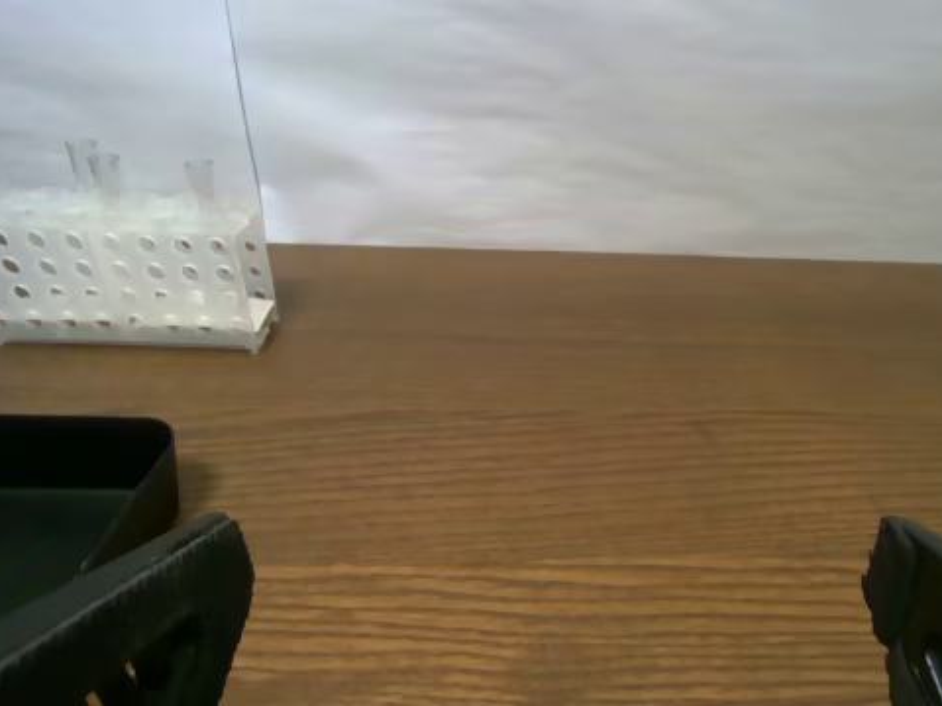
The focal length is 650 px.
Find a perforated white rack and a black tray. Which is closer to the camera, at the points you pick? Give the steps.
Perforated white rack: pixel (138, 271), depth ≈ 42.4 cm
Black tray: pixel (55, 493), depth ≈ 33.0 cm
Compare the depths: 33.0 < 42.4
Closer to the camera: black tray
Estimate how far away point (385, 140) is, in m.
0.57
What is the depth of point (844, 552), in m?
0.33
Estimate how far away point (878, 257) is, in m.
0.67
